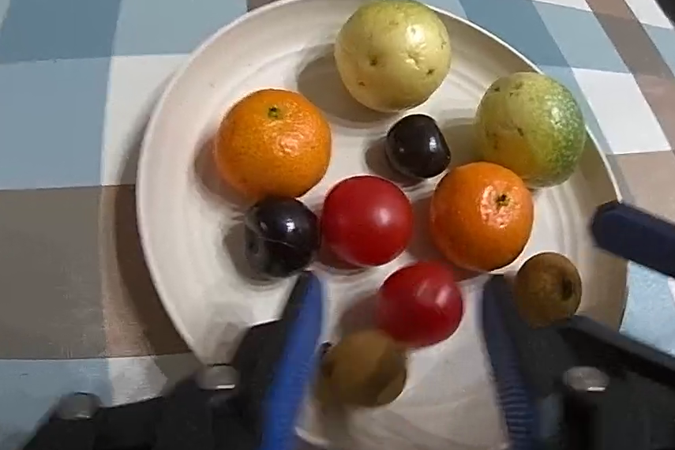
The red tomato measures 3.0 cm across.
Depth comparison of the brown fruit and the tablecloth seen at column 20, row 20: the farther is the tablecloth.
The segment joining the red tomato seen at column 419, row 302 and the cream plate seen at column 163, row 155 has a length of 9.8 cm.
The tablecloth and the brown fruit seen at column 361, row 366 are 22.2 cm apart.
